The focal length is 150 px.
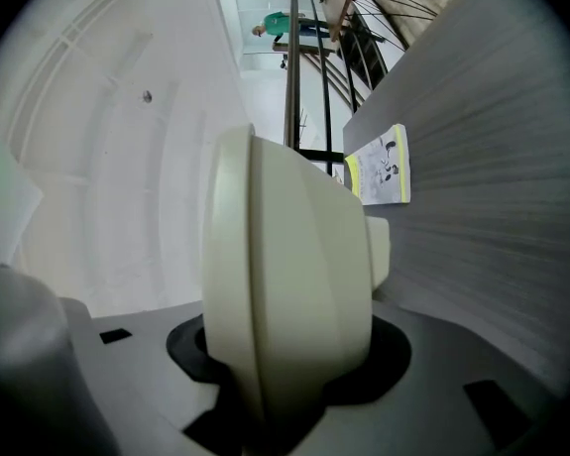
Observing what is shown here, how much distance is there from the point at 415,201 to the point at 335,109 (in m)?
2.74

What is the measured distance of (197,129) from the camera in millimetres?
3289

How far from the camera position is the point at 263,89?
320.7 cm

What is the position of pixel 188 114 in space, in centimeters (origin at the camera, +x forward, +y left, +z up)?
(284.2, 248.3, 285.7)

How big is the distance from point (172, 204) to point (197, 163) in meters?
1.41

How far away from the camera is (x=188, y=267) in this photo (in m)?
3.57

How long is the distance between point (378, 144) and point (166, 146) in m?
3.92

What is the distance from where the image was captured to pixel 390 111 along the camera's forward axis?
0.921 ft

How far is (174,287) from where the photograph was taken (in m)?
3.07

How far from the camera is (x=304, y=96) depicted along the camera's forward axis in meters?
2.15

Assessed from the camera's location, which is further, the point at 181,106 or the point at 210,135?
the point at 210,135

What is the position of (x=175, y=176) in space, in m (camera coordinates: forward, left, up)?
(2.976, 2.588, 1.175)

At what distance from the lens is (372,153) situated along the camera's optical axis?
37.9cm

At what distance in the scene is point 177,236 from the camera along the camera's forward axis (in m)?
3.22

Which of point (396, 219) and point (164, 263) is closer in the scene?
point (396, 219)

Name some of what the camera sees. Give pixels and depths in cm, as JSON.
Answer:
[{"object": "booklet", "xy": [381, 170], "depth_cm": 35.0}]

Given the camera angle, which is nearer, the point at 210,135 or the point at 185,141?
the point at 185,141

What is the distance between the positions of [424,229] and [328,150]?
2.133ft
